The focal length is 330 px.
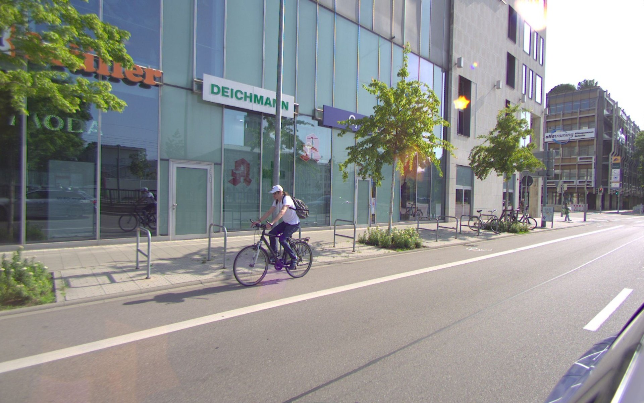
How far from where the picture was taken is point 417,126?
1033 centimetres

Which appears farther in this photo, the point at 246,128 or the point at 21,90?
the point at 246,128

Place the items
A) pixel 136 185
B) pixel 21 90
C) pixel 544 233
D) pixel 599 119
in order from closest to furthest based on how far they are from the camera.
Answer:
1. pixel 21 90
2. pixel 136 185
3. pixel 544 233
4. pixel 599 119

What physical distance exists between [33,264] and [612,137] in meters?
77.9

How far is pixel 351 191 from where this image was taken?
1522 centimetres

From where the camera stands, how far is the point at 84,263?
6907 millimetres

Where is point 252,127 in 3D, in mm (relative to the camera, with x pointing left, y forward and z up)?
(3253, 16557, 3366)

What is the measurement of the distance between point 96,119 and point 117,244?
3.27 metres

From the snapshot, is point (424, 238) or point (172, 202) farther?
point (424, 238)

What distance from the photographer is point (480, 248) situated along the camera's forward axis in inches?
432

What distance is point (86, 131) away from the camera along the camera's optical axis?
8.88 m

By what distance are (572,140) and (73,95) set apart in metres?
75.0

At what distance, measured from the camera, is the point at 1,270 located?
15.9 feet

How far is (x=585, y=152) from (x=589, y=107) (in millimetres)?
7724

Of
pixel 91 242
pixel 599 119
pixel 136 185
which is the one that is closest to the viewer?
pixel 91 242

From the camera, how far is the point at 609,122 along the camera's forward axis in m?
59.3

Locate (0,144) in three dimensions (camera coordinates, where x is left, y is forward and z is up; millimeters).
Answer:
(8370, 8779, 1351)

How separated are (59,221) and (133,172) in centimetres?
212

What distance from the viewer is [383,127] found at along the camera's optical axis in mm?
11185

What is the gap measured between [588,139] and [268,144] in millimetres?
66077

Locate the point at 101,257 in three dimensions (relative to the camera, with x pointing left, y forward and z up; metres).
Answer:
(4.85, 7.47, -1.30)

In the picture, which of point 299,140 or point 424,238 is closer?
point 424,238

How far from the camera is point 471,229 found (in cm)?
1676
